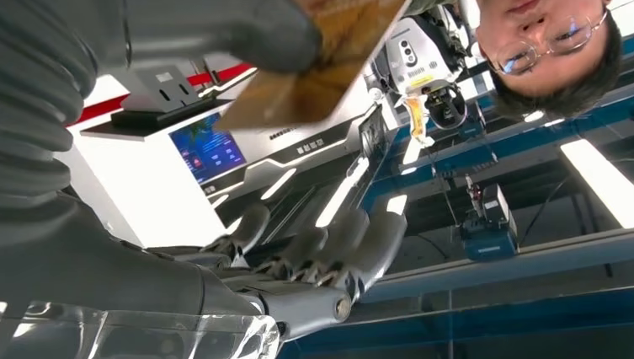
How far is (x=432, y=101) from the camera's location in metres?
2.078

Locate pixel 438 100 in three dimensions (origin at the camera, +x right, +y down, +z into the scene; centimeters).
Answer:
(66.7, -43.3, 206.7)

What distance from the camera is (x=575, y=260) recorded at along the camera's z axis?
216.3 cm

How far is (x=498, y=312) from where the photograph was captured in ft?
7.028

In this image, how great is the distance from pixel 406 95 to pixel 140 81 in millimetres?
1315

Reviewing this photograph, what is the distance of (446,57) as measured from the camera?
1.846m

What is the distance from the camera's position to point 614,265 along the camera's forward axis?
2.099m

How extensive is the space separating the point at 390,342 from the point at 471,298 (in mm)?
585

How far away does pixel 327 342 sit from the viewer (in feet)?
8.303

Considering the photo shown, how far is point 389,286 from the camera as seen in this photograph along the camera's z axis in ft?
8.506

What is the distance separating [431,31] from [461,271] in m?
1.470

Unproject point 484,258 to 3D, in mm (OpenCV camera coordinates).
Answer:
(1018, 480, 2263)

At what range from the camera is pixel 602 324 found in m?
1.973

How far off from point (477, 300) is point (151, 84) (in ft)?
6.982

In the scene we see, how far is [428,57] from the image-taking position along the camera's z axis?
183.9cm

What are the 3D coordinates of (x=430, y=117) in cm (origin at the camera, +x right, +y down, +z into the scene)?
(65.9, -35.8, 217.9)

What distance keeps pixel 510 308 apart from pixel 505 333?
170 millimetres
